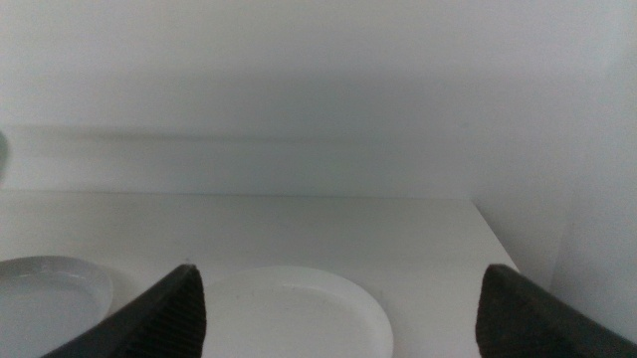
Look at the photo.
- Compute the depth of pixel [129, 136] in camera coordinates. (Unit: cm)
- 63.7 cm
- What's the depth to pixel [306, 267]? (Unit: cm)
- 49.5 cm
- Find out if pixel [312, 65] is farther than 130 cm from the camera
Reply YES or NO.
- NO
